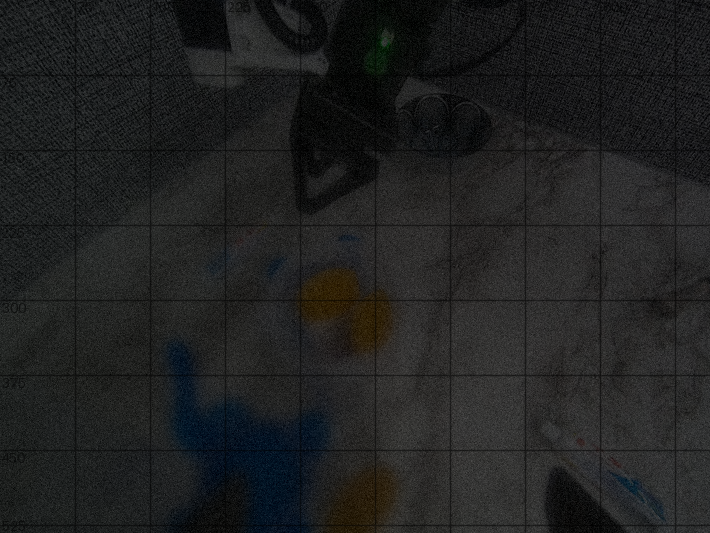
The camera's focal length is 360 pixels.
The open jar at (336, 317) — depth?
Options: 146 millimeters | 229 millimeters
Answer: 229 millimeters
